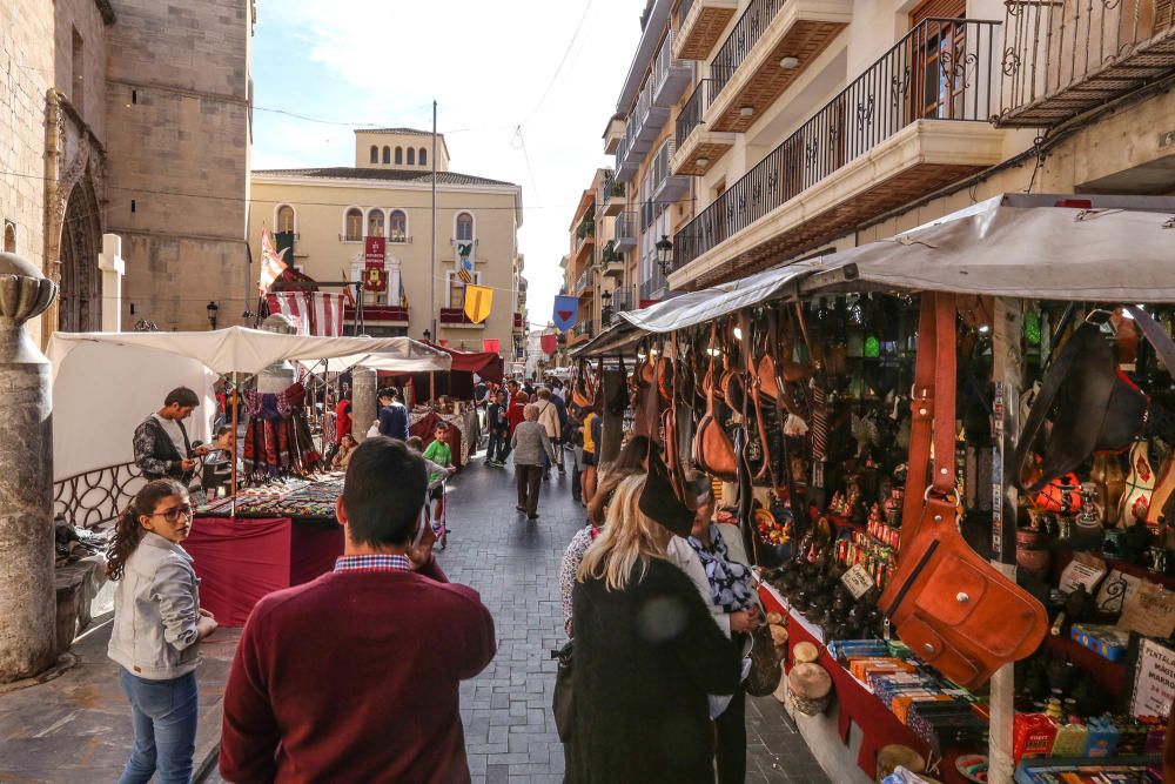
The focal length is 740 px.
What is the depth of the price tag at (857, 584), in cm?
489.8
